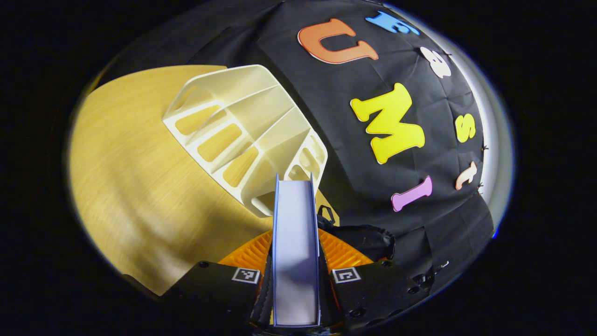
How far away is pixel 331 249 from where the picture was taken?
0.324ft

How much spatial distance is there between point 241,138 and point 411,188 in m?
0.83

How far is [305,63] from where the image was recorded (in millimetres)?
423

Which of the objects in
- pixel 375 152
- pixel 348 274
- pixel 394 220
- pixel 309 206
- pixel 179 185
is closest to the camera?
pixel 348 274

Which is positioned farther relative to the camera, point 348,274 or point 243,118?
point 243,118

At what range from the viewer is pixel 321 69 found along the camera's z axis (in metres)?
0.44

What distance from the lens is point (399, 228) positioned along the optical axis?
2.189ft

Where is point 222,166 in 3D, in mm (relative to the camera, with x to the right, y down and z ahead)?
(-168, -10, 299)

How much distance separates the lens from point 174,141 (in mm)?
222

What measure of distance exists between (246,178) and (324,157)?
22.4cm

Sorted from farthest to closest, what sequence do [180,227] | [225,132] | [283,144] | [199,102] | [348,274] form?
[283,144] → [225,132] → [199,102] → [180,227] → [348,274]

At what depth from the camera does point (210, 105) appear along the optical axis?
31.9 cm

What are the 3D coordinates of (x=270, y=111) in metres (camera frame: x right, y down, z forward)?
(-0.073, -0.182, 0.372)

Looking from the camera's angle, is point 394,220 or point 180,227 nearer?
point 180,227

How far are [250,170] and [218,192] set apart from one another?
126 mm

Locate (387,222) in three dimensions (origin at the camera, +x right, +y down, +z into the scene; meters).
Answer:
(0.571, 0.373, 0.754)

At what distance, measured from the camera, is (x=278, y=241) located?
109 millimetres

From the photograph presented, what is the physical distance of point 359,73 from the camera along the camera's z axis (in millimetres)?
421

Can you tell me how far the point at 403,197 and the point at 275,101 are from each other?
0.79 meters

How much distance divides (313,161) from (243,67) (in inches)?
12.48

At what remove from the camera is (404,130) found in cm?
51.4

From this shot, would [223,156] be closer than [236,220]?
No

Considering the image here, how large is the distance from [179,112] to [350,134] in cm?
60.5
